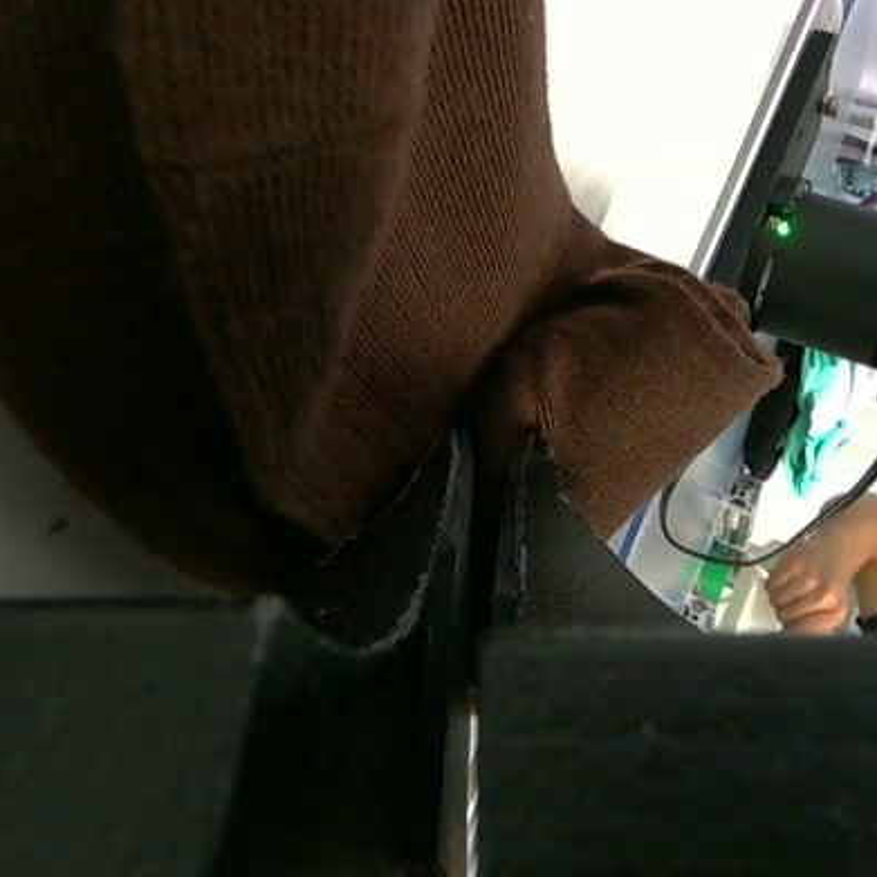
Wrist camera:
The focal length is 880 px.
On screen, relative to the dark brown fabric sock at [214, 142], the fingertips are lower.
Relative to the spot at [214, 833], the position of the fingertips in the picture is higher.
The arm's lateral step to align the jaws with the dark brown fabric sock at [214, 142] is 15 mm to the left.
